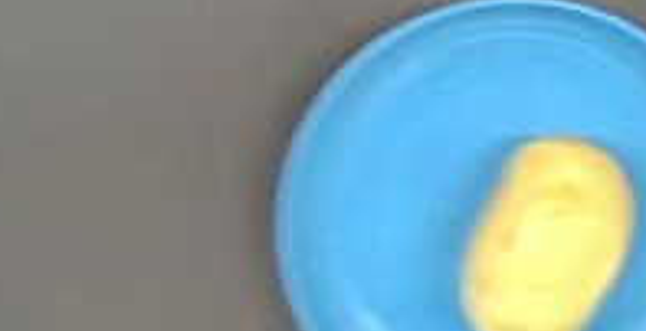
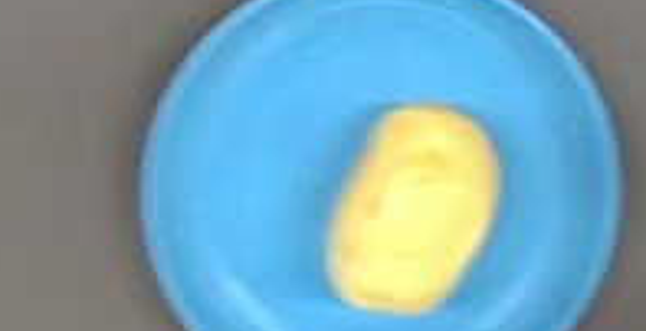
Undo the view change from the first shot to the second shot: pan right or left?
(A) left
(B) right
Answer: A
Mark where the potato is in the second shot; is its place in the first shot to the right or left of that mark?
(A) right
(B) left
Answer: A
